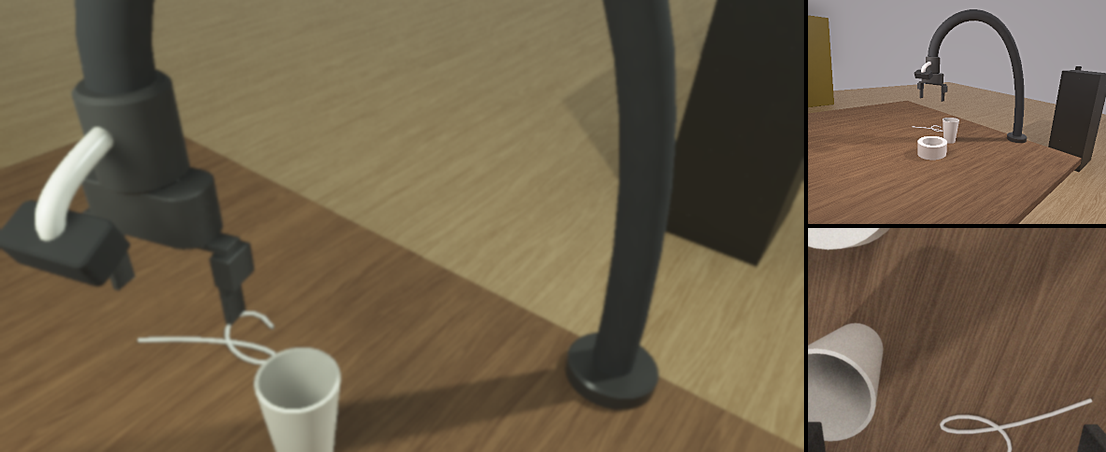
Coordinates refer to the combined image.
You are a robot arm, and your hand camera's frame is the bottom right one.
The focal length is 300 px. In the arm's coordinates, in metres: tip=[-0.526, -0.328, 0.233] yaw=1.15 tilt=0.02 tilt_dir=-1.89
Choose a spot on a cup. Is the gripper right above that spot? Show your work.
Cup: at (831, 382)
Going straight down, the gripper lands at: (942, 321)
Error right in the picture ≈ -0.096 m
Error up in the picture ≈ -0.045 m
Picture right, in the arm's axes = (cos(yaw), sin(yaw)) = (cos(1.15), sin(1.15)) = (0.408, 0.913)
Picture up, in the arm's axes = (-sin(yaw), cos(yaw)) = (-0.913, 0.408)
Move = error right × picture right + error up × picture up = -0.096 × (0.408, 0.913) + (-0.045) × (-0.913, 0.408) = (0.002, -0.106) m
Target = tip + move = (-0.526, -0.328) + (0.002, -0.106) = (-0.524, -0.434) m
Distance to move = √(0.002² + (-0.106)²) = 0.106 m
Lined up (within 0.02 m)? 0.106 ≥ 0.02, so no
